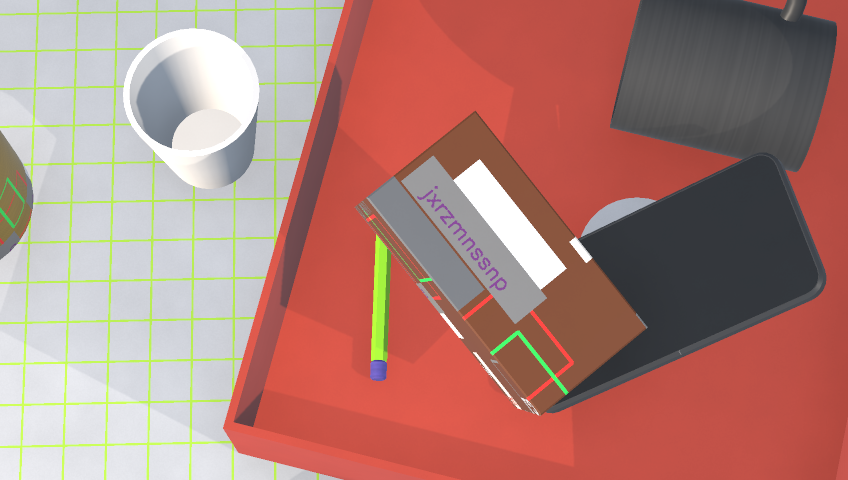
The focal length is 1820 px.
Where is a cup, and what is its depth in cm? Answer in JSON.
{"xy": [195, 105], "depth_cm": 96.1}
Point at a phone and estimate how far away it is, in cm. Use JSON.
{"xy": [704, 266], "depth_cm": 88.1}
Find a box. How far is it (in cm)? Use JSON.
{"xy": [501, 266], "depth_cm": 81.8}
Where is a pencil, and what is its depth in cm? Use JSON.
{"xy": [380, 312], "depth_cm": 93.1}
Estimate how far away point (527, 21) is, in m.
0.982
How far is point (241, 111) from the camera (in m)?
0.950
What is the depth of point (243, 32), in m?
0.983
